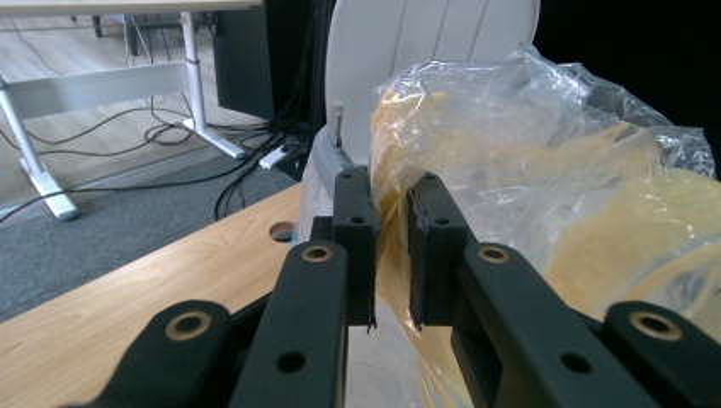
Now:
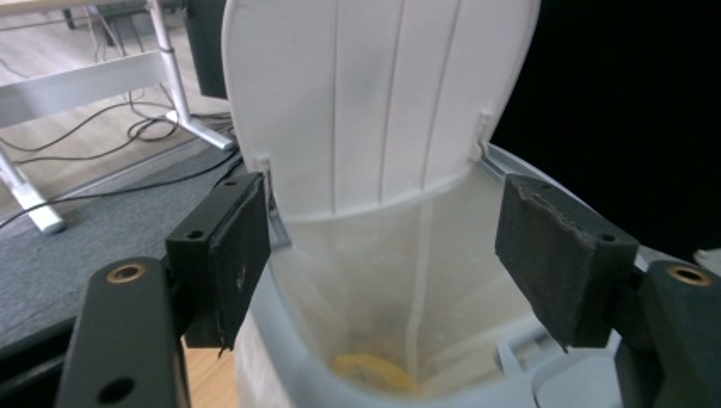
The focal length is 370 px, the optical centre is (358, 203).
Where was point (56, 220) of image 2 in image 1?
[71, 208]
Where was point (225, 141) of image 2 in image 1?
[237, 151]
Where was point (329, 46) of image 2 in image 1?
[395, 29]
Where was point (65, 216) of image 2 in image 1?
[79, 206]
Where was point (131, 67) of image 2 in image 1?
[157, 73]
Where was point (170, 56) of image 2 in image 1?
[195, 67]
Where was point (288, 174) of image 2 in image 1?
[352, 121]
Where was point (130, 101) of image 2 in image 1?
[151, 105]
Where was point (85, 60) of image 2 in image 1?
[110, 66]
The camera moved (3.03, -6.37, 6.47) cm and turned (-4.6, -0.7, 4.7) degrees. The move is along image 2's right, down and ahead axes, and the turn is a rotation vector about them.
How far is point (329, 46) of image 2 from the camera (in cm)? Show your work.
Match in image 1: (395, 29)
Lens distortion: small
Without the rotation = (395, 29) rotated by (4.6, 0.7, -4.7) degrees = (385, -12)
Shift in y = -12 - 46 = -58 px
Pixels from centre = -12 - 203 = -215 px
Depth = (focal length * move down - pixels from centre * move ahead) / shift = (370 * (-6.37) - (-215) * 6.47) / (-58) = (-2356.9 - (-1391.05)) / (-58) = -965.85 / (-58) = 16.7 cm
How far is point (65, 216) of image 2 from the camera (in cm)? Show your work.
Match in image 1: (79, 206)
Lens distortion: small
Without the rotation = (79, 206) rotated by (4.6, 0.7, -4.7) degrees = (86, 199)
Shift in x = 86 - 65 = 21 px
Pixels from centre = 86 - 358 = -272 px
Depth = (focal length * move right - pixels from centre * move ahead) / shift = (370 * 3.03 - (-272) * 6.47) / 21 = (1121.1 - (-1759.84)) / 21 = 2880.94 / 21 = 137.2 cm
